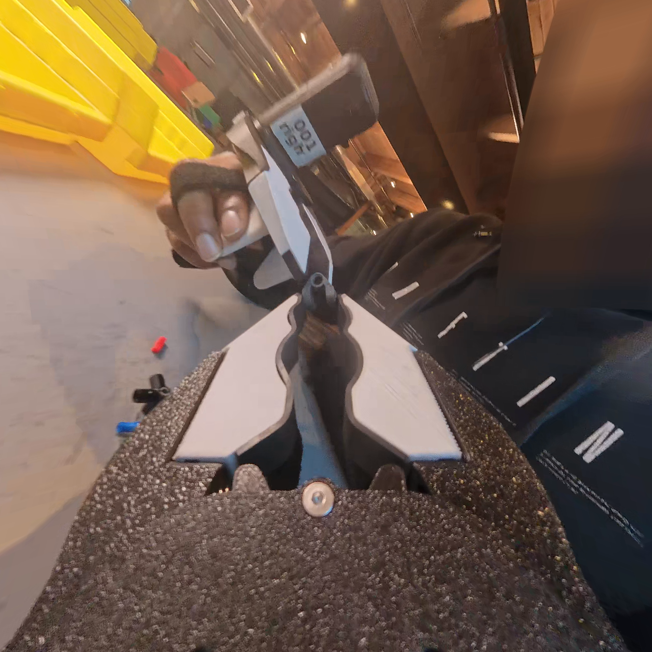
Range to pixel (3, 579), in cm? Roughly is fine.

8

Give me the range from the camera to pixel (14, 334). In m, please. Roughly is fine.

0.13

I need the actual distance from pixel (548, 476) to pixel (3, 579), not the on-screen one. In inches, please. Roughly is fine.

11

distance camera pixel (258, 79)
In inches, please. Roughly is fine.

181

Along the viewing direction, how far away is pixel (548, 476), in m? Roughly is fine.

0.19

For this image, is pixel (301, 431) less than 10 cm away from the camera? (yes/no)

No

